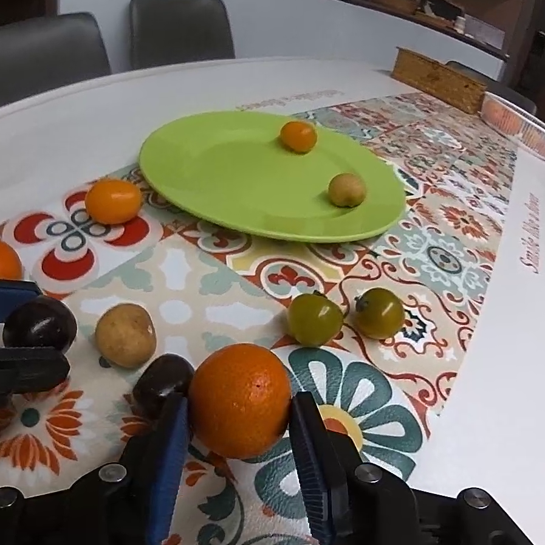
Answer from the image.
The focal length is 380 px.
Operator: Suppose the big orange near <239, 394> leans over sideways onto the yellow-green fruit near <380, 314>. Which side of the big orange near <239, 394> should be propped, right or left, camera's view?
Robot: right
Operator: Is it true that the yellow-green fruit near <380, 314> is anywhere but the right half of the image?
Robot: no
